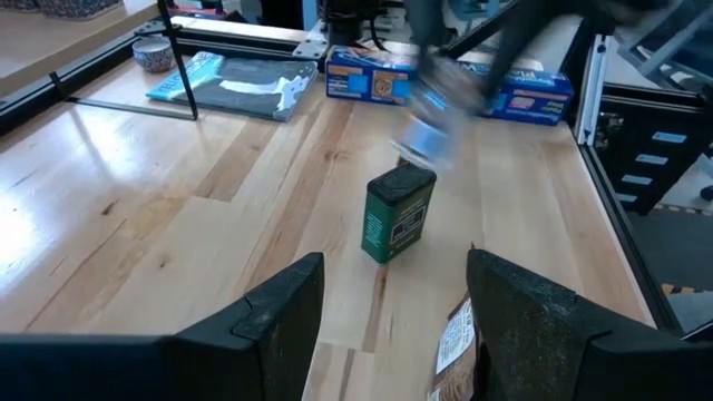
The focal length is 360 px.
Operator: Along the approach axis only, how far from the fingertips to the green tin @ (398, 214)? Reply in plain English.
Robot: The forward distance from the fingertips along the gripper's axis to the green tin is 17.8 cm.
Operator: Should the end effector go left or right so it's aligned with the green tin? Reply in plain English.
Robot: Relative to the end effector, the green tin falls on the right.
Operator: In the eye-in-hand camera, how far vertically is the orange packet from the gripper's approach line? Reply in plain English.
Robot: The gripper-frame vertical offset from the gripper line to the orange packet comes out to 8.9 cm down.
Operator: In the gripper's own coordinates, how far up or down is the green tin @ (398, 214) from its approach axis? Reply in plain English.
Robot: The gripper's vertical error to the green tin @ (398, 214), expressed in its own frame, is 5.4 cm down.
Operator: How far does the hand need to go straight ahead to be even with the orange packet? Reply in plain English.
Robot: To be level with the orange packet, the gripper must still advance 6.7 cm.
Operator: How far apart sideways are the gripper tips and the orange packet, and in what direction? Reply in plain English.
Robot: Laterally, the orange packet lies away from the gripper tips by 4.5 cm to the right.
